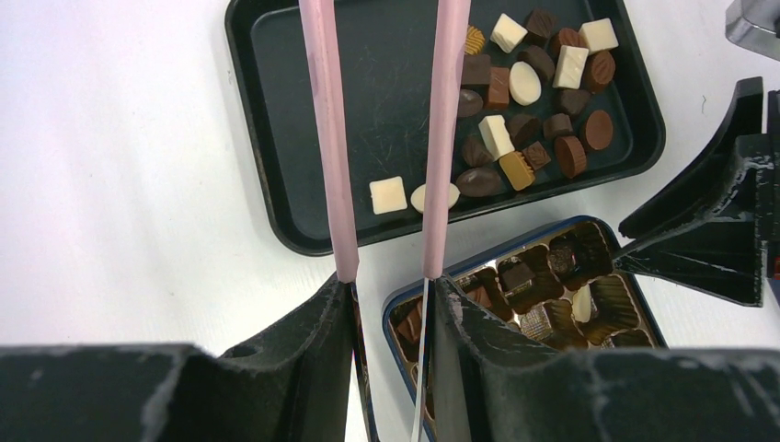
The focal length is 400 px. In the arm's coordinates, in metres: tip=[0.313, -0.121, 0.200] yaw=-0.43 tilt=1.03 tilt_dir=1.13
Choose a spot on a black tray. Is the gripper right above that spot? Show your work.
Black tray: at (385, 28)
Spot straight below the gripper: (388, 278)
Offset right in the picture ≈ -0.001 m
Offset up in the picture ≈ 0.226 m
Picture right, in the arm's axes = (cos(yaw), sin(yaw)) = (cos(-0.43), sin(-0.43)) = (0.909, -0.417)
Picture up, in the arm's axes = (-sin(yaw), cos(yaw)) = (0.417, 0.909)
Move = offset right × picture right + offset up × picture up = -0.001 × (0.909, -0.417) + 0.226 × (0.417, 0.909) = (0.093, 0.206) m
Target = tip + move = (0.313, -0.121) + (0.093, 0.206) = (0.406, 0.085) m
Distance to move = √(0.093² + 0.206²) = 0.226 m
Lined up (within 0.02 m)? 0.226 ≥ 0.02, so no
